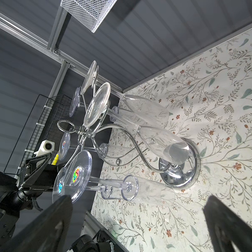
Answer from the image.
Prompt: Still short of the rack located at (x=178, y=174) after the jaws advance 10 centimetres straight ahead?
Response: yes

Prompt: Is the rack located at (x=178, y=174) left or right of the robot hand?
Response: right

